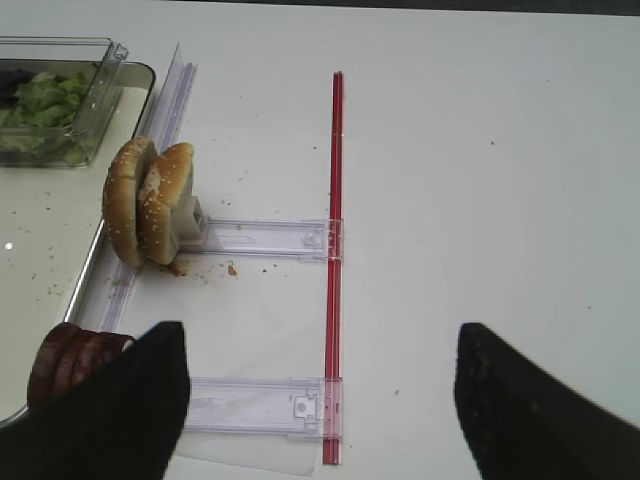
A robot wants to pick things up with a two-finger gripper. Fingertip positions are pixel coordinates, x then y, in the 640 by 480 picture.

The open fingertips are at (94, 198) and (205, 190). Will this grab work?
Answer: Yes

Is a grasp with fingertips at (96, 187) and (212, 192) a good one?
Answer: Yes

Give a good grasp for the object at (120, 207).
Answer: [[96, 193], [207, 194]]

